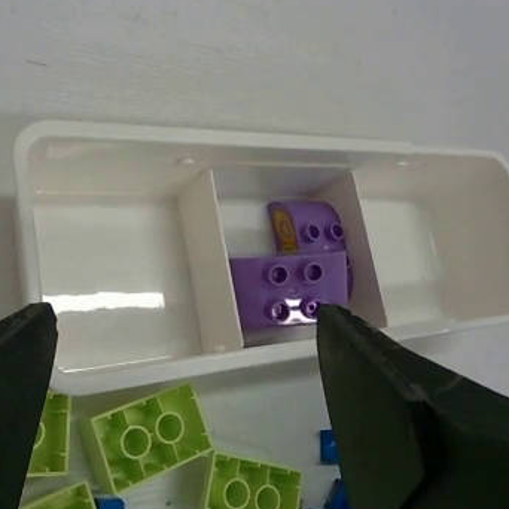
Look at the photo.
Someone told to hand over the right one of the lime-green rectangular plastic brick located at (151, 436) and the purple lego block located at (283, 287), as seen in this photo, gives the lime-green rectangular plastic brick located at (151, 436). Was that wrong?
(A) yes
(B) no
(A) yes
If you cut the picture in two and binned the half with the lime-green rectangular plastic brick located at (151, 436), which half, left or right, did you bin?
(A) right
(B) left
(B) left
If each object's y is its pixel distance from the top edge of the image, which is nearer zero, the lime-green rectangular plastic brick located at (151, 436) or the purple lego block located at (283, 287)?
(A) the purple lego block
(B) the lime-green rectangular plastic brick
(A) the purple lego block
